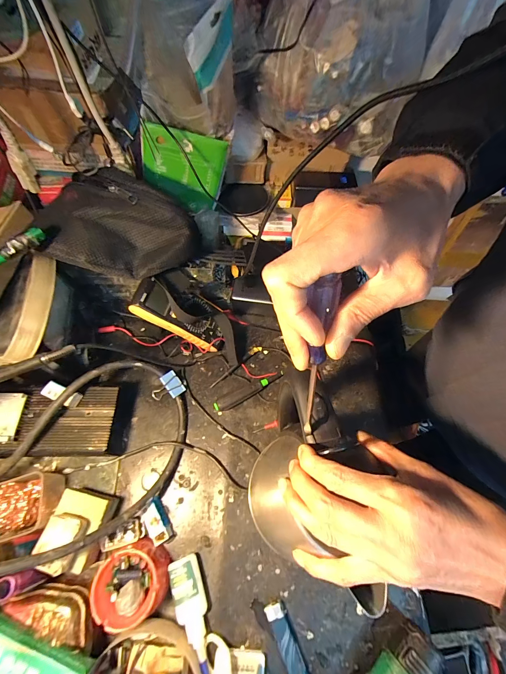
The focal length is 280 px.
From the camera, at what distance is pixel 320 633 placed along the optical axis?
1.153 feet

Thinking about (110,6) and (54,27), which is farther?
(110,6)

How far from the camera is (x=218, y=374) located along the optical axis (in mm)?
513

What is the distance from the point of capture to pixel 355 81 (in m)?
0.361

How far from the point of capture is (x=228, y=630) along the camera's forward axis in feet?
1.162

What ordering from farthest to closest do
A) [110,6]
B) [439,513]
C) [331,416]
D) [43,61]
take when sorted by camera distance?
[110,6] > [43,61] > [331,416] > [439,513]

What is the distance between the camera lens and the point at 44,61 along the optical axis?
15.99 inches

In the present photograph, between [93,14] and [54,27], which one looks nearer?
[54,27]

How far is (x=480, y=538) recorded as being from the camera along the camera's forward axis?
7.13 inches

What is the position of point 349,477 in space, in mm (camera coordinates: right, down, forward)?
(71, 105, 208)

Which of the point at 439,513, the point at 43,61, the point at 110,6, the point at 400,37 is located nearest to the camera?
the point at 439,513

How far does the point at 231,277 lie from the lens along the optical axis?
0.600 meters

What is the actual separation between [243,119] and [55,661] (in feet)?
2.570

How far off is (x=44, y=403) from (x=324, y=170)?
66.6cm

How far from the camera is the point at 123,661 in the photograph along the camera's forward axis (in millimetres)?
328

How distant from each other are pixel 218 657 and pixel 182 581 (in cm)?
9.0

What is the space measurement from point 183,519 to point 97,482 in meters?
0.147

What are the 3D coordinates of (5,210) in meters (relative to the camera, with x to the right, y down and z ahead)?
(-0.343, -0.175, 0.388)

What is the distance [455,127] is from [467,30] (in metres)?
0.295

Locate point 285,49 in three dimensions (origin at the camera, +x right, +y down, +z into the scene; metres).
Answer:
(0.043, -0.380, 0.370)

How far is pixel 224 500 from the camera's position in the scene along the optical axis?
421 mm

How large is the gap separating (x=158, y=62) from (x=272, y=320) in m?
0.403

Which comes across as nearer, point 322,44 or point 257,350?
point 322,44
